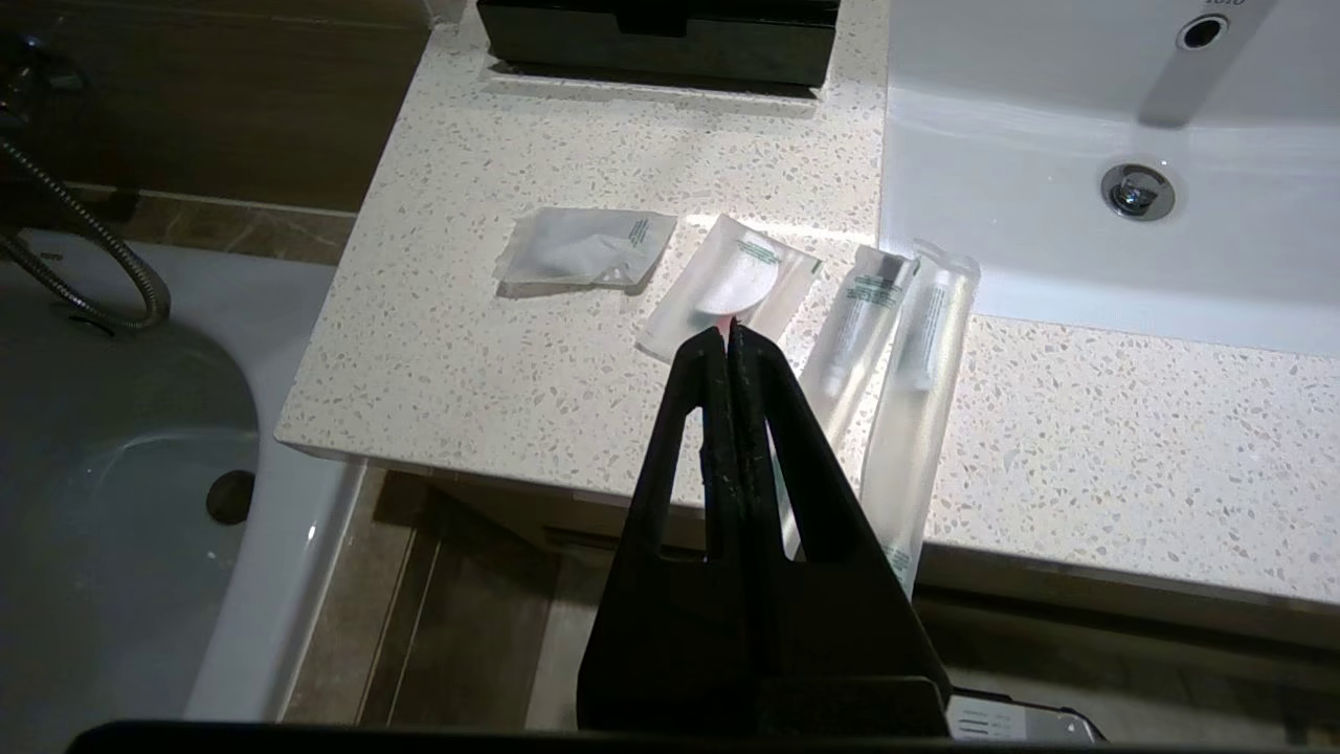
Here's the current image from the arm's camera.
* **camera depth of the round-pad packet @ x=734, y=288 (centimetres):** 37.4
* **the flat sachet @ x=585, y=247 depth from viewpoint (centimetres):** 38.0
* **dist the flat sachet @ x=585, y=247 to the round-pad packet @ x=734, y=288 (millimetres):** 86
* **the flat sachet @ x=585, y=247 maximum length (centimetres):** 9.4
